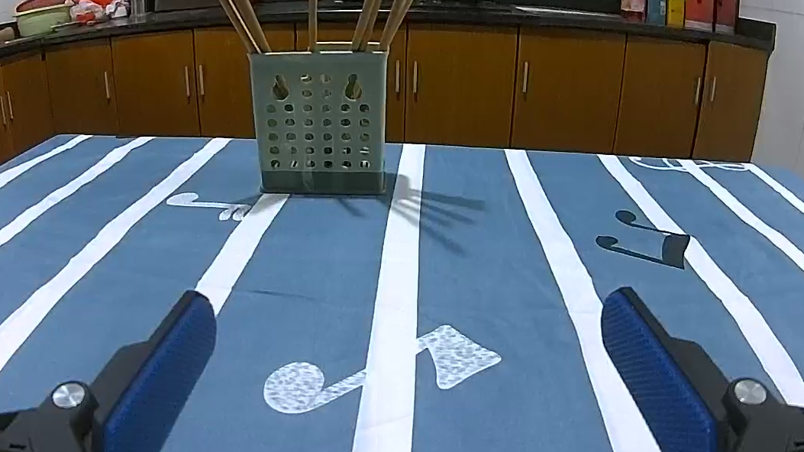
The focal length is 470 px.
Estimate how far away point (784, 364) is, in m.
0.221
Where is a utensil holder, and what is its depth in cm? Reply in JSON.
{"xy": [320, 107], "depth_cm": 43.7}
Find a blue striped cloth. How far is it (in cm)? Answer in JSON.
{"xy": [409, 431], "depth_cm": 20.8}
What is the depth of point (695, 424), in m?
0.063
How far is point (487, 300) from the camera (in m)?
0.312
